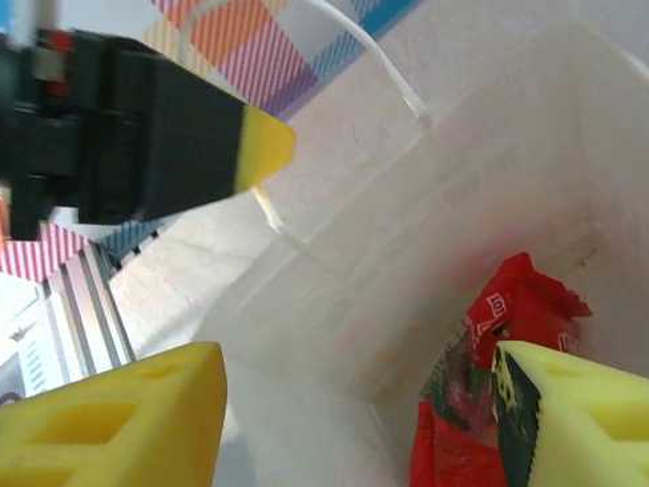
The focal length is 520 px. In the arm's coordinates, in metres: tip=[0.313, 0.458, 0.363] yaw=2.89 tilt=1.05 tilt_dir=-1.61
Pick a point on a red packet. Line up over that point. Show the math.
Red packet: pixel (511, 310)
Spot straight below the gripper: (525, 461)
Offset right in the image ≈ 0.015 m (measured in the arm's xy plane; from this camera angle, the point appears left of the landing spot)
Offset up in the image ≈ 0.071 m
Image right, in the arm's axes = (cos(yaw), sin(yaw)) = (cos(2.89), sin(2.89)) = (-0.969, 0.249)
Image up, in the arm's axes = (-sin(yaw), cos(yaw)) = (-0.249, -0.969)
Move = offset right · image right + offset up · image up = 0.015 · (-0.969, 0.249) + 0.071 · (-0.249, -0.969) = (-0.032, -0.065) m
New position = tip + move = (0.313, 0.458) + (-0.032, -0.065) = (0.281, 0.393) m
Length of the move = √((-0.032)² + (-0.065)²) = 0.072 m
Lined up to begin with (within 0.02 m)? 0.072 ≥ 0.02, so no
